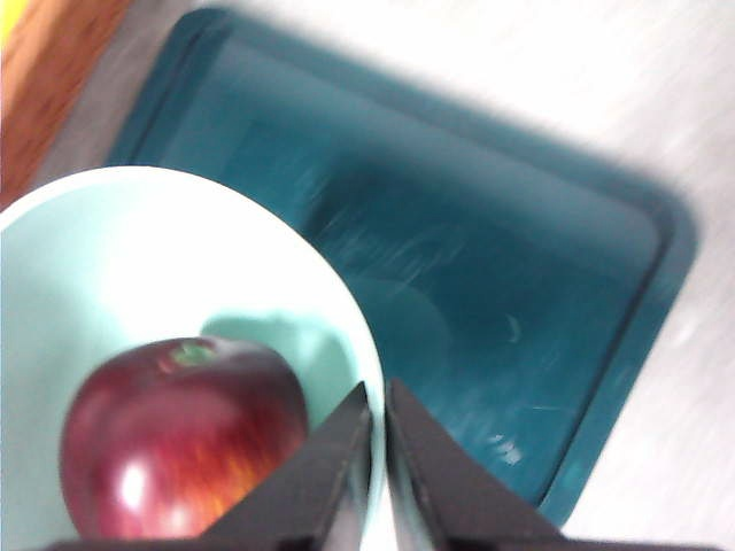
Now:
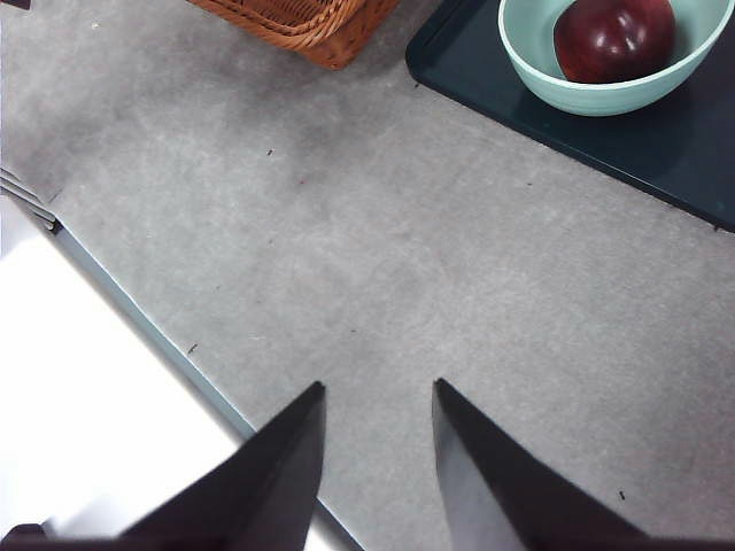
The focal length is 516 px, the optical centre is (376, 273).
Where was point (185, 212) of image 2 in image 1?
out of view
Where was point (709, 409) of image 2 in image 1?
out of view
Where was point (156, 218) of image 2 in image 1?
out of view
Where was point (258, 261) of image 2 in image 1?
out of view
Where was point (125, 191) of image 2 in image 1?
out of view
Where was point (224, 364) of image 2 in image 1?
out of view
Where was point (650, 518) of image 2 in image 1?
out of view
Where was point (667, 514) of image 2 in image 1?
out of view
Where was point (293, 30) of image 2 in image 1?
out of view
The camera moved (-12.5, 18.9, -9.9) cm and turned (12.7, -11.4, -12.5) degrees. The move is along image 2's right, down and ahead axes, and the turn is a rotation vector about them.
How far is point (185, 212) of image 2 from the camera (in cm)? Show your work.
Match in image 1: out of view, so can't triangulate
Depth by eye ≈ 40.5 cm
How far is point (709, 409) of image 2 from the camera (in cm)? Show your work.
Match in image 1: out of view, so can't triangulate
Depth by eye ≈ 25.2 cm
